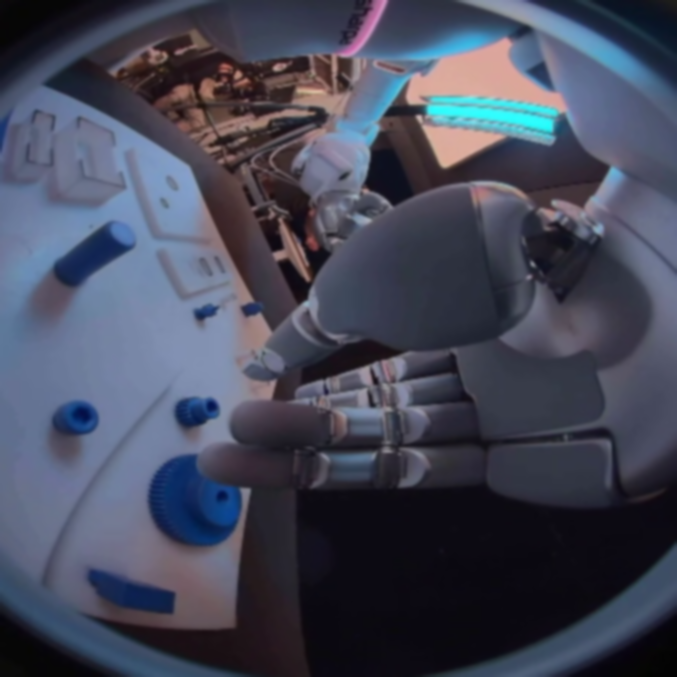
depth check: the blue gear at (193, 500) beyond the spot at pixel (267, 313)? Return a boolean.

false

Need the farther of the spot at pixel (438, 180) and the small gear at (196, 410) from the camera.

The spot at pixel (438, 180) sits farther back.

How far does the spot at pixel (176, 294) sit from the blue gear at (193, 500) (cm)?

roughly 16.0 cm

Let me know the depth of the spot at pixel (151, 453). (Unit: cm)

8.1 cm, roughly.

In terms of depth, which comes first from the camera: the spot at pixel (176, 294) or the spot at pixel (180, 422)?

Pretty sure it's the spot at pixel (180, 422).

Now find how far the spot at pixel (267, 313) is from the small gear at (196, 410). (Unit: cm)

28.8 cm

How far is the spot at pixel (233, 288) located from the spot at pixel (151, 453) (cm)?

approx 23.9 cm

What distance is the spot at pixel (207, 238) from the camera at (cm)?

Approximately 23.0 cm.

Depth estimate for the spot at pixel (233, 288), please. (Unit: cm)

Approximately 27.2 cm.

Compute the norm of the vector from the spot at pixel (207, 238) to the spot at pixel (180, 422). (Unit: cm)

Approximately 23.5 cm.

